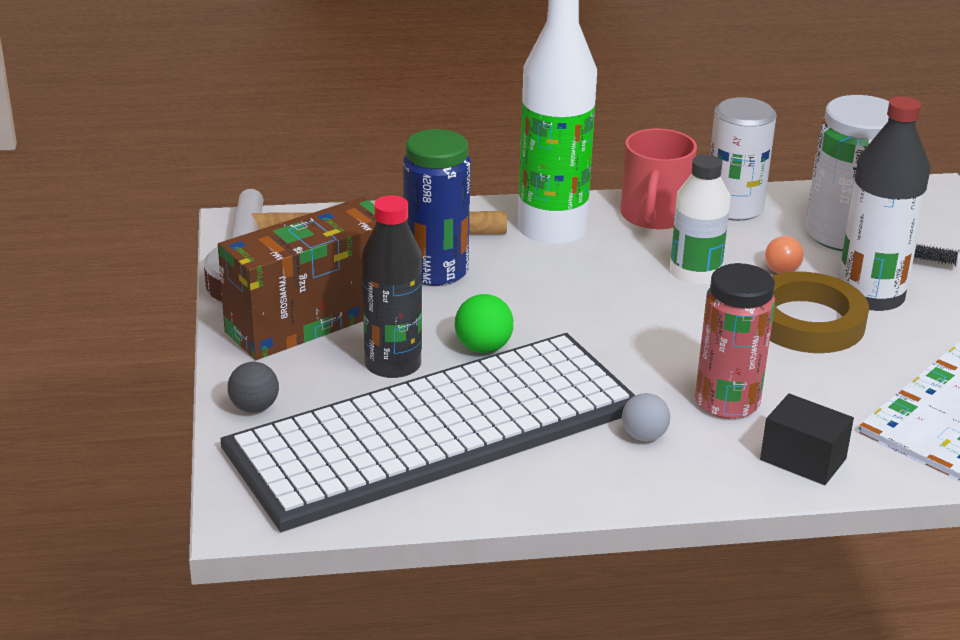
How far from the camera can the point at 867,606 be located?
222.4cm

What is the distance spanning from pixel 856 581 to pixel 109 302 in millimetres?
1393

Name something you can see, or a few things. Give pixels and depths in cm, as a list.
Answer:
- ball (646, 417): 139.1 cm

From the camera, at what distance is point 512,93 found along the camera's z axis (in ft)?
11.880

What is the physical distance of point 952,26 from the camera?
400.5cm

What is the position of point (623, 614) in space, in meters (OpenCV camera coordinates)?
(0.199, 0.408, 2.202)

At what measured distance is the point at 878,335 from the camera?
1.569 meters

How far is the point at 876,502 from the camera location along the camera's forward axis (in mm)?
1352

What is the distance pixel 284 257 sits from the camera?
1476 millimetres

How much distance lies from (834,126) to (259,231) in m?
0.602

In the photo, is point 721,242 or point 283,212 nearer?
point 721,242

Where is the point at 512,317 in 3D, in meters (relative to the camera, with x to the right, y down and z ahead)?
(0.031, -0.002, 1.515)

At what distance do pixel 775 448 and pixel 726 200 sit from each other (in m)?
0.322

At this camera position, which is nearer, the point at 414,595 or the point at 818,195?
the point at 818,195

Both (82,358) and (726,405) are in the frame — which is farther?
(82,358)

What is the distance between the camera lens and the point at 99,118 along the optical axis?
11.393 ft

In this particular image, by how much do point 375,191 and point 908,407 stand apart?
6.215 feet

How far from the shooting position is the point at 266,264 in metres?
1.466
